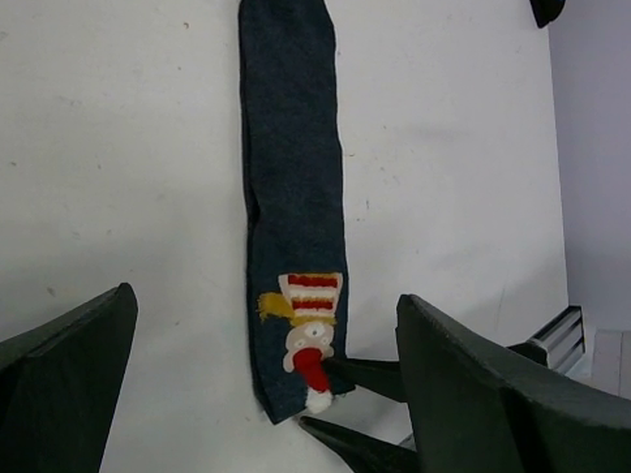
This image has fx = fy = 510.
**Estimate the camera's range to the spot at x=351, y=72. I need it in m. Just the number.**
0.351

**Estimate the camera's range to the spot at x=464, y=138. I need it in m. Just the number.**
0.482

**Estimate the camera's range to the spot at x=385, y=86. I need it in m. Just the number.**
0.382

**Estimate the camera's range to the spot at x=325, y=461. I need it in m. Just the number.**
0.318

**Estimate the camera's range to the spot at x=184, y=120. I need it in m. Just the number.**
0.245

